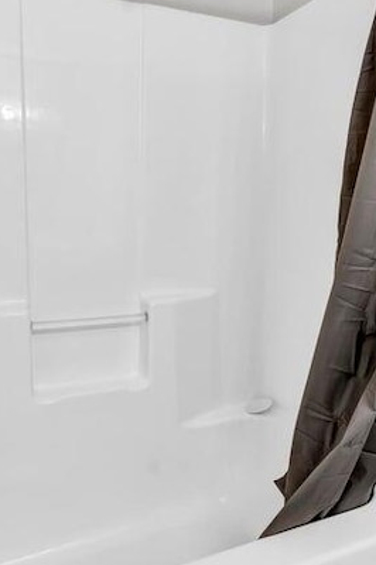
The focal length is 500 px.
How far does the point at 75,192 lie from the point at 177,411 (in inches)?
29.9

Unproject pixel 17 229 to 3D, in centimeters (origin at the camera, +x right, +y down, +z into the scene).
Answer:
(-49, -16, 137)

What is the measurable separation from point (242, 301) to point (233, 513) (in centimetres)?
67

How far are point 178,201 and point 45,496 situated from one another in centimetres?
96

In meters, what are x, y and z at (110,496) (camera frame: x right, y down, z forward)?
(-0.24, 0.63, 1.54)

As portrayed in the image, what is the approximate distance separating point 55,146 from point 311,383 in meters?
0.93

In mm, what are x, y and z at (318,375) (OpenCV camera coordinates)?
(261, 182, 1067)

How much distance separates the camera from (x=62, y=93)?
1.37 meters

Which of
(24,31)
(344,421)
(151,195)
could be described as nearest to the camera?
(344,421)

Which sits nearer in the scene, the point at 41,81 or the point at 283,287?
the point at 41,81

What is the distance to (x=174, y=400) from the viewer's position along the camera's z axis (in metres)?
1.62

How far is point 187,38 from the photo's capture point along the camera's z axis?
1.51 metres

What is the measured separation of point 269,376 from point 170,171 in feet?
2.49

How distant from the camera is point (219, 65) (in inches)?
61.6

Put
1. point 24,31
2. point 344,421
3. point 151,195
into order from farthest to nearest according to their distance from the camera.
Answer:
point 151,195, point 24,31, point 344,421

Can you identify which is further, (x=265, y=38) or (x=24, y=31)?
(x=265, y=38)

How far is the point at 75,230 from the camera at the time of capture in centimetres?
145

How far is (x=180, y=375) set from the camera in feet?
5.33

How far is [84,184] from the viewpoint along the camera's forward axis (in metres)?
1.44

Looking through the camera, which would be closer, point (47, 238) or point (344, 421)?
point (344, 421)

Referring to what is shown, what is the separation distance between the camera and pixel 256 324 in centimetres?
175

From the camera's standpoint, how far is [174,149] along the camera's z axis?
1.55 meters

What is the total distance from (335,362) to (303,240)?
56cm
